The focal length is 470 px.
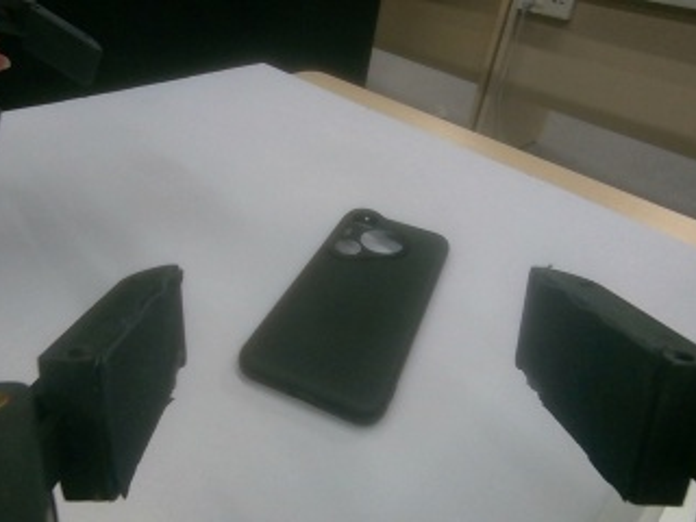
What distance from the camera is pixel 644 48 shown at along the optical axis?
140.1 centimetres

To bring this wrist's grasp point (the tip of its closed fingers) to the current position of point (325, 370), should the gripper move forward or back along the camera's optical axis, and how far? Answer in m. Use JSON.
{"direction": "forward", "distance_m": 0.118}

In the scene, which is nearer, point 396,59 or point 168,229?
point 168,229

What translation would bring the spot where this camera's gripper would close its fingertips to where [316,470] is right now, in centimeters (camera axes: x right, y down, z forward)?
(-1.3, 8.3, 8.7)

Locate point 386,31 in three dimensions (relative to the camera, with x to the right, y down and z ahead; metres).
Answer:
(0.151, -0.928, 1.924)

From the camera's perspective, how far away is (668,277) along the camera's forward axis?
1.127 ft

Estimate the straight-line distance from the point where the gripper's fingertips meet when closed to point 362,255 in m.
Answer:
0.19

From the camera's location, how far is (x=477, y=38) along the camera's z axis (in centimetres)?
169.1

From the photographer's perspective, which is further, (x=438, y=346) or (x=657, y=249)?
(x=657, y=249)

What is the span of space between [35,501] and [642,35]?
172.4cm

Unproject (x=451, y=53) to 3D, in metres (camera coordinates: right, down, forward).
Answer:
(0.378, -0.768, 1.778)

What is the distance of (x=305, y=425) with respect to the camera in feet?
0.71

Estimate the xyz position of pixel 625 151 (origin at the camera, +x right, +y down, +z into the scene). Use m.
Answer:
(1.143, -0.455, 2.048)

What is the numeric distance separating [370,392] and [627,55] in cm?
158.9

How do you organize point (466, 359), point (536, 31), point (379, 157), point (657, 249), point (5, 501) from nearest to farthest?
point (5, 501), point (466, 359), point (657, 249), point (379, 157), point (536, 31)

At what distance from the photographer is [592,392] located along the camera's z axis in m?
0.08

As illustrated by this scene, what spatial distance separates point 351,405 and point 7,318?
0.19 m

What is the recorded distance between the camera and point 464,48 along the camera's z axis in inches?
68.49

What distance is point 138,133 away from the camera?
1.426 feet

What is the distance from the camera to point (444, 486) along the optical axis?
0.665 feet

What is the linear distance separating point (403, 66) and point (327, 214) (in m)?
1.81

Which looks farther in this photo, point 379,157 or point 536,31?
point 536,31

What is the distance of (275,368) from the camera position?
22.8cm

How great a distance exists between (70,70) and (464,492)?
0.976 feet

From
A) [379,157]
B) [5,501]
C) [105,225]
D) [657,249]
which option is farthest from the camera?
[379,157]

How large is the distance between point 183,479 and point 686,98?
1658 mm

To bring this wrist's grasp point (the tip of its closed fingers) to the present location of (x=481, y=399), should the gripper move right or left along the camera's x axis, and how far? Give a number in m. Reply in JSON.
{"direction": "right", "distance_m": 0.067}
